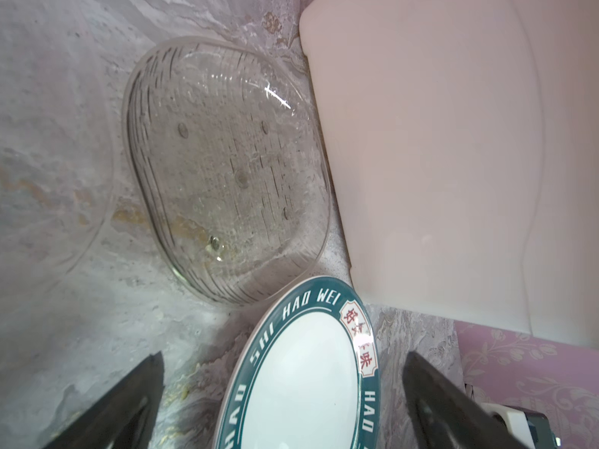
Distance of the lettered plate near x=300, y=376 from the lens?
1. 7.5 inches 2. 15.4 inches 3. 3.7 inches 4. 1.8 inches
Answer: 1
Let me know the depth of the surface at x=340, y=16.
1. 2.1 inches 2. 4.1 inches 3. 8.0 inches 4. 15.9 inches
Answer: 3
Can you measure the surface at x=551, y=171 to the lettered plate near x=300, y=376?
1. 16.1 inches 2. 70.9 inches 3. 7.7 inches 4. 33.8 inches
Answer: 3
Determine whether the surface at x=327, y=302 is positioned farther from the camera than the surface at x=558, y=95.
1. Yes 2. No
Answer: 1
Determine whether the surface at x=289, y=291 is positioned farther from the camera than the surface at x=52, y=145.
1. No 2. Yes
Answer: 2
Kindly provide the distance between the surface at x=484, y=237 and the surface at x=558, y=95.
1. 3.2 inches 2. 5.4 inches 3. 1.9 inches
Answer: 1
Camera-to-surface at x=484, y=237 range?
1. 7.0 inches 2. 4.0 inches
Answer: 1
